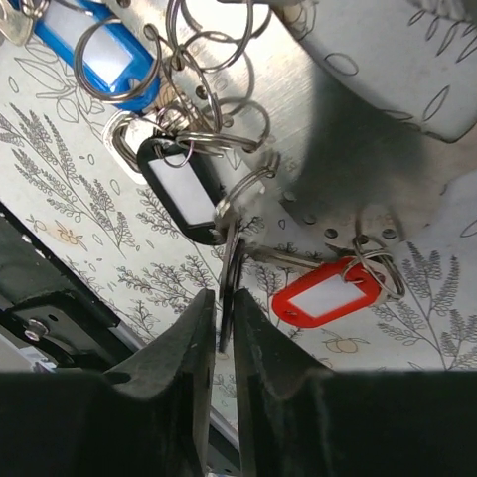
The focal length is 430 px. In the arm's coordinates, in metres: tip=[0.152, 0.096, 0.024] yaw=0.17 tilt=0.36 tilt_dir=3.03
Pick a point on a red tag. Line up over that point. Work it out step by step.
Red tag: pixel (325, 295)
Where the gripper would land: (226, 289)
Gap right in the image ≈ 0.033 m
Gap up in the image ≈ -0.010 m
Image right, in the arm's axes = (cos(yaw), sin(yaw)) = (cos(0.17), sin(0.17)) = (0.986, 0.169)
Image up, in the arm's axes = (-sin(yaw), cos(yaw)) = (-0.169, 0.986)
Move = gap right · image right + gap up · image up = 0.033 · (0.986, 0.169) + (-0.010) · (-0.169, 0.986) = (0.034, -0.004) m
Goal = tip + move = (0.152, 0.096) + (0.034, -0.004) = (0.186, 0.092) m
Length of the move = √(0.034² + (-0.004)²) = 0.034 m
Lined up before the move (within 0.02 m)? 0.034 ≥ 0.02, so no
